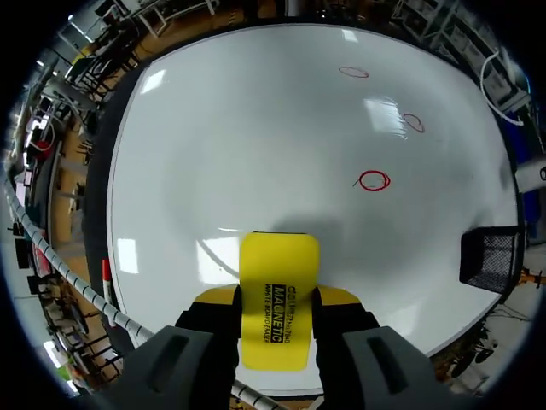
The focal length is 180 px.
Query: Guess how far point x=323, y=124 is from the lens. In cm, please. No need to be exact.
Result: 17 cm.
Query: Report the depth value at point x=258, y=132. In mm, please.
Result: 175 mm.
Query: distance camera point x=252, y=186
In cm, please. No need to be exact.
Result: 17 cm.
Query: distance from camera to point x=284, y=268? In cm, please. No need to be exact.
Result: 10 cm.
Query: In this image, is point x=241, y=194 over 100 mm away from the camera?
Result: Yes.
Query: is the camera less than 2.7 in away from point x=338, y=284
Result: No.
